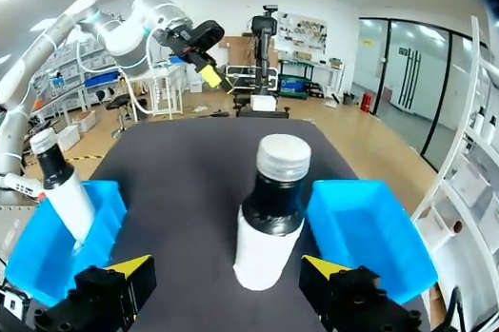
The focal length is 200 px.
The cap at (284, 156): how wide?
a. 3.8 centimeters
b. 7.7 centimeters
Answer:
a. 3.8 centimeters
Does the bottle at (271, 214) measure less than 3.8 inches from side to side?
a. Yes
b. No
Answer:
a. Yes
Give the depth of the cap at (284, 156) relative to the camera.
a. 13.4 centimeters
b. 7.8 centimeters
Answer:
a. 13.4 centimeters
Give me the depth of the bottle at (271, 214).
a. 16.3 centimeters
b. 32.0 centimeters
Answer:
a. 16.3 centimeters
